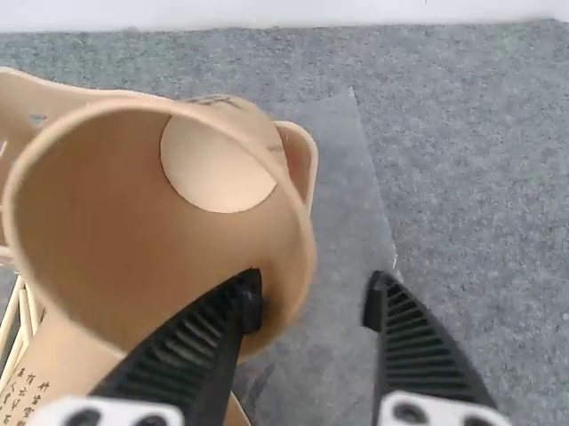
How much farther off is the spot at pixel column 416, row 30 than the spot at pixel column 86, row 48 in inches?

Approximately 2.5 in

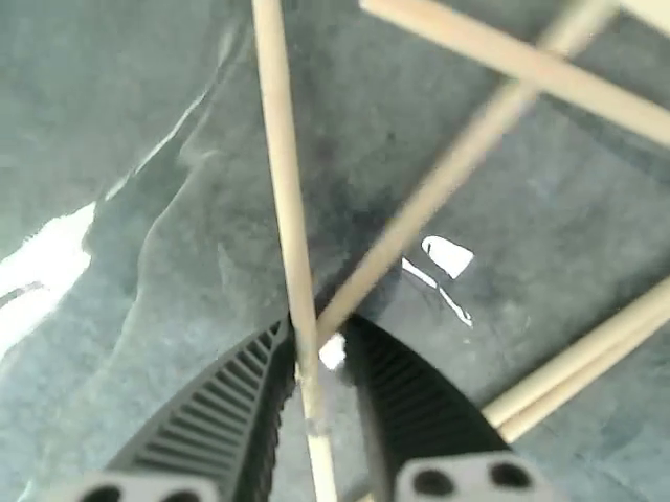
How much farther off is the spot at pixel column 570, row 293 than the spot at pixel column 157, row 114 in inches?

Approximately 0.9 in

